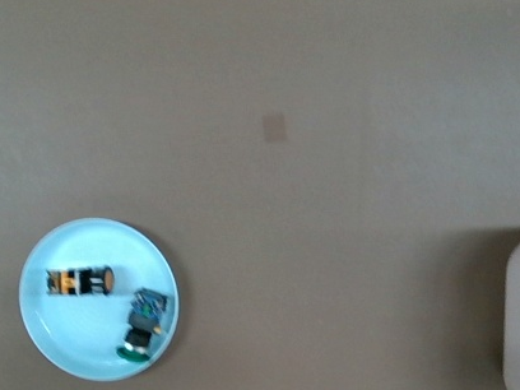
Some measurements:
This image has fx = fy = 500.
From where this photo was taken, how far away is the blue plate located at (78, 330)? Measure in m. 0.583 meters.
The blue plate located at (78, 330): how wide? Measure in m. 0.189 meters.
